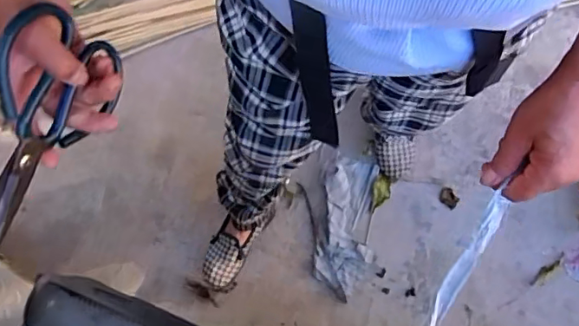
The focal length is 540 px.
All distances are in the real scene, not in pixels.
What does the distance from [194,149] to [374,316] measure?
0.555m

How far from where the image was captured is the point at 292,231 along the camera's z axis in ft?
3.933

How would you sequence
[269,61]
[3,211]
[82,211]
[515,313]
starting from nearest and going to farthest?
[3,211]
[269,61]
[515,313]
[82,211]

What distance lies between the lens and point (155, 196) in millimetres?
1253

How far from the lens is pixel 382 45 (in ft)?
1.346

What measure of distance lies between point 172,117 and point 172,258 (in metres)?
0.336

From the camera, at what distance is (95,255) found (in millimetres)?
1238

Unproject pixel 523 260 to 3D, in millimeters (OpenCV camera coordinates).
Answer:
(508, 211, 1163)

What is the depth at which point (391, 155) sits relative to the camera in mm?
1189

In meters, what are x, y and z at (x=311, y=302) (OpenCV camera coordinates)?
(0.048, 0.305, 1.177)

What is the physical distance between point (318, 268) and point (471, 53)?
80.3cm

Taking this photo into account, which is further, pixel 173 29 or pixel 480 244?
pixel 173 29

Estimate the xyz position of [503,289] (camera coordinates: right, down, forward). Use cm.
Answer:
(45.8, 27.0, 115.2)

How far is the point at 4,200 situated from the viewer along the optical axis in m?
0.407

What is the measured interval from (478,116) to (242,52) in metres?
0.804

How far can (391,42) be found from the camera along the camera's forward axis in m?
0.405

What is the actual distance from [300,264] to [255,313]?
14.3 centimetres

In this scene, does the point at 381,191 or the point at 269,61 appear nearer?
the point at 269,61

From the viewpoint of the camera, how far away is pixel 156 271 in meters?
1.196

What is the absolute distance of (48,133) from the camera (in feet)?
1.410

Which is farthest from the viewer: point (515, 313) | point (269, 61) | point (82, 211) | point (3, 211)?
point (82, 211)

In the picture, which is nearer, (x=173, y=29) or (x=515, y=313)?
(x=515, y=313)

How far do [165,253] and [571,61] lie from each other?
3.220ft
